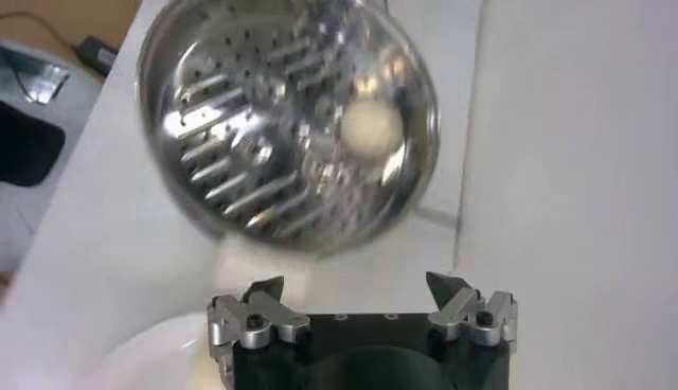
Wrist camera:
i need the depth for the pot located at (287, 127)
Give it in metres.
0.400 m.

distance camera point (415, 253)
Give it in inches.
22.8 in.

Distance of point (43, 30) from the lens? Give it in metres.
1.145 m.

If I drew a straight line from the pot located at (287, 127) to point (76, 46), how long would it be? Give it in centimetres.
120.9 cm.

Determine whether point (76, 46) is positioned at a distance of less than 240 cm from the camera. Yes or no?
Yes.

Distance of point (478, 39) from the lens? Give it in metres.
0.723 m.

